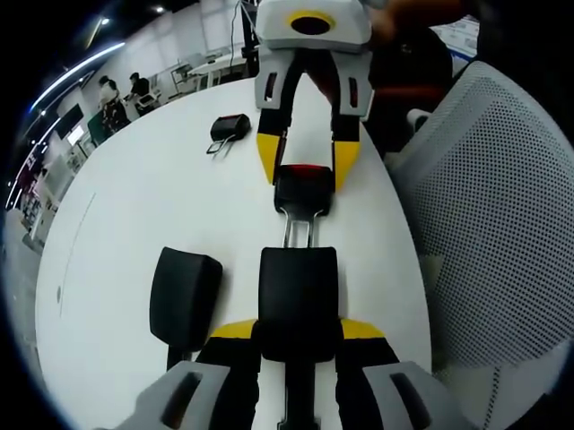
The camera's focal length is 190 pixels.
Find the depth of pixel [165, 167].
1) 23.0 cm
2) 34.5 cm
1
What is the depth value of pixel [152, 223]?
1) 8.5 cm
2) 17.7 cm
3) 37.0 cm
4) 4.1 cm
2
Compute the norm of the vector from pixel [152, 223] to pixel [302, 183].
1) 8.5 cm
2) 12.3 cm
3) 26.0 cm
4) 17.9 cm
4
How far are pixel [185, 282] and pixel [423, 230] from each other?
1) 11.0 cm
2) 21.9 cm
2
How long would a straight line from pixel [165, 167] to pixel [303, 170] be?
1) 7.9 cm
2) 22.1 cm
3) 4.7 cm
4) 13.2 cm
2
